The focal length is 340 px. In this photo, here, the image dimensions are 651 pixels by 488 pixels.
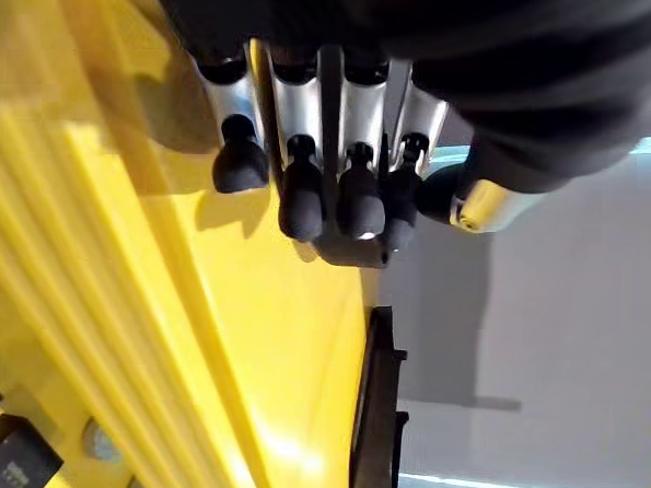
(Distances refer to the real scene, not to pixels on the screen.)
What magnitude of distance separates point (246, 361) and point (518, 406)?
0.971m

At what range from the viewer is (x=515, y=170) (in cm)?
7.2

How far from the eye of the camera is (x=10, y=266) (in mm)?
87

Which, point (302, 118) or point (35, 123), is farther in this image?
point (302, 118)

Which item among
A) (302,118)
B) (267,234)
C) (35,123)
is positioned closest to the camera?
(35,123)

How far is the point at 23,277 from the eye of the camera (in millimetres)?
87

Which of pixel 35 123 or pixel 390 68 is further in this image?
pixel 390 68

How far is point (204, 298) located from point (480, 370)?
921mm

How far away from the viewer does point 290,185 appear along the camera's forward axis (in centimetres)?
9.8

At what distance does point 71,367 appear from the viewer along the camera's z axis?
10.0cm

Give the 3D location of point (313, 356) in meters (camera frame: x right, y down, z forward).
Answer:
(-0.007, 0.069, 0.207)

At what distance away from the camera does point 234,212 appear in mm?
116

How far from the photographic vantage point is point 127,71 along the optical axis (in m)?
0.077

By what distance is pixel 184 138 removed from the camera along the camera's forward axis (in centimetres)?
9.3

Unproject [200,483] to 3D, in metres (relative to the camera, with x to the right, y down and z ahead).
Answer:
(-0.045, 0.086, 0.120)

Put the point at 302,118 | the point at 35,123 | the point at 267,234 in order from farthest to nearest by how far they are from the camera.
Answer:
the point at 267,234 → the point at 302,118 → the point at 35,123

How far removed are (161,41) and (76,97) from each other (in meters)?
0.025

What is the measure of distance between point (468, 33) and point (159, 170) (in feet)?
0.233

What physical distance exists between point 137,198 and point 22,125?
2.5 cm

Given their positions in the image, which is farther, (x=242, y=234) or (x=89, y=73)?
(x=242, y=234)

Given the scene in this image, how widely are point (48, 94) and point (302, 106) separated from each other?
0.056 meters

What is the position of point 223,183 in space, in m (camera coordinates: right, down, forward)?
(-0.026, -0.015, 0.088)

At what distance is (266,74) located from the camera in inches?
4.05
